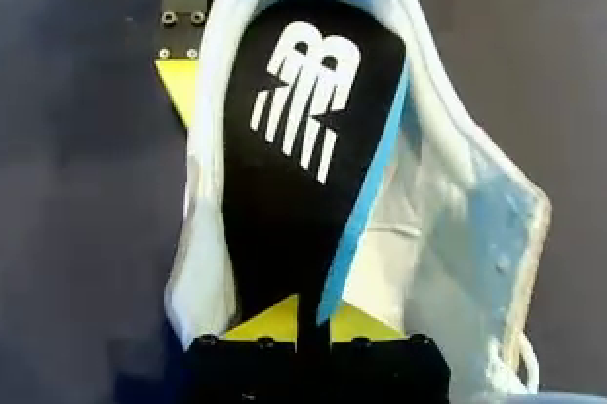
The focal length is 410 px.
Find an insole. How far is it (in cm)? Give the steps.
Pixel: (317, 86)
Endpoints: (225, 144), (380, 183)
Apparent size = sqrt((380 - 225)**2 + (183 - 144)**2) = 160 px
True size ~ 4.6 cm
Distance = focal length * true size / apparent size = 410 * 4.6 / 160 = 11.8 cm
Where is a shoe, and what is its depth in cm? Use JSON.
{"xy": [348, 182], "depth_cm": 11.2}
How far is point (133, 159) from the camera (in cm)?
19.1
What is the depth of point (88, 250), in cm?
17.4
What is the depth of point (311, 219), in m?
0.111
